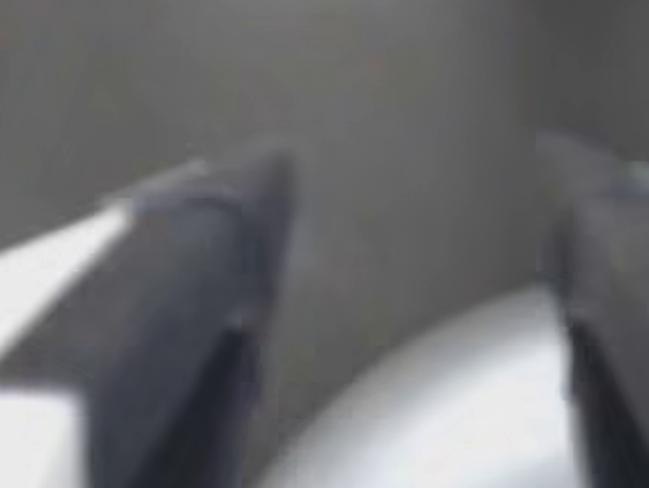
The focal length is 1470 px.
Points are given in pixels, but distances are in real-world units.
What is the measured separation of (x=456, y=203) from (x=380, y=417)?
88mm

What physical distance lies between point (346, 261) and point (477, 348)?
5.9cm

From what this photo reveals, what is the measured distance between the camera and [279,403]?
0.440 m

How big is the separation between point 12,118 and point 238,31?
90 mm

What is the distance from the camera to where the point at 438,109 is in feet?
1.677

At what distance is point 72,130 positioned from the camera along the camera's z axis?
53.0 cm

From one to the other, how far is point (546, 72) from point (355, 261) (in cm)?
10.5

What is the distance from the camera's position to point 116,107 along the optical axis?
21.09 inches

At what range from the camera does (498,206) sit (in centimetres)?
47.8

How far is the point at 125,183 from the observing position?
51.0 centimetres

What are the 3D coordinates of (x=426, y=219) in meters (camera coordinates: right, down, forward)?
(0.033, -0.008, 0.478)

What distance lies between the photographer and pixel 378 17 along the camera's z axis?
54.9 centimetres

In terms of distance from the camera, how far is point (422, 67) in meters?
0.527

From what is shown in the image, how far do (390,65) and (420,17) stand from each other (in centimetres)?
2.8

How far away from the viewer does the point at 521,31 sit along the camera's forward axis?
0.533m

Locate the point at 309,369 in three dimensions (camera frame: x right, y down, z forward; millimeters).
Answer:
(-4, 38, 447)

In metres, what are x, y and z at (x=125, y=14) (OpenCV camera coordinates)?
(-0.077, -0.089, 0.570)
